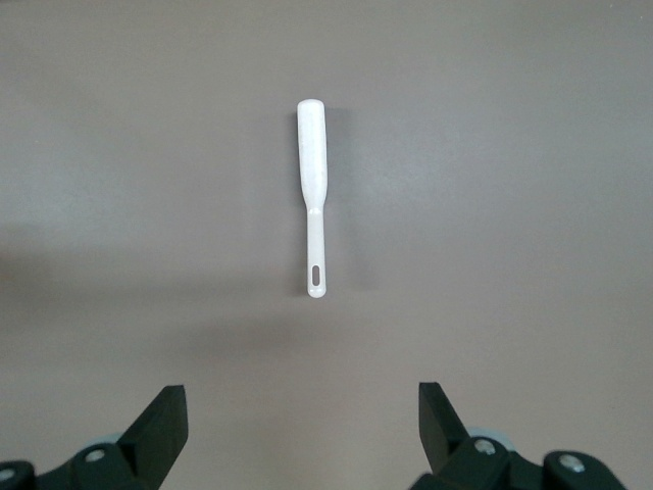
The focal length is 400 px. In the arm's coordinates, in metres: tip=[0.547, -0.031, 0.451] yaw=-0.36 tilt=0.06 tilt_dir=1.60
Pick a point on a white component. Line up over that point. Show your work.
White component: at (311, 128)
Spot straight below the gripper: (324, 273)
Gap right in the picture ≈ -0.017 m
Gap up in the picture ≈ 0.200 m
Picture right, in the arm's axes = (cos(yaw), sin(yaw)) = (cos(-0.36), sin(-0.36)) = (0.936, -0.352)
Picture up, in the arm's axes = (-sin(yaw), cos(yaw)) = (0.352, 0.936)
Move = gap right × picture right + gap up × picture up = -0.017 × (0.936, -0.352) + 0.200 × (0.352, 0.936) = (0.054, 0.193) m
New position = tip + move = (0.547, -0.031) + (0.054, 0.193) = (0.601, 0.162) m
Distance to move = √(0.054² + 0.193²) = 0.200 m
Already lined up (within 0.02 m)? 0.200 ≥ 0.02, so no
